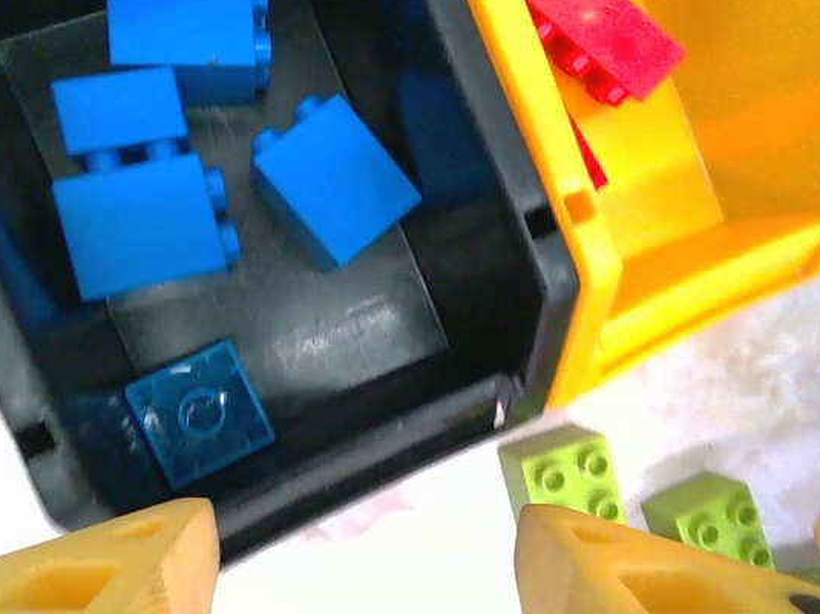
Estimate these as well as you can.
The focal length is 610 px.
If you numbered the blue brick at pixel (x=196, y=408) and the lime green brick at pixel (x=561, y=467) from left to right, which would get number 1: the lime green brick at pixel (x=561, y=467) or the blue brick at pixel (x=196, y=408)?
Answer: the blue brick
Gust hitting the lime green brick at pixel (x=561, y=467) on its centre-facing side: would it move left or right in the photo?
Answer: right
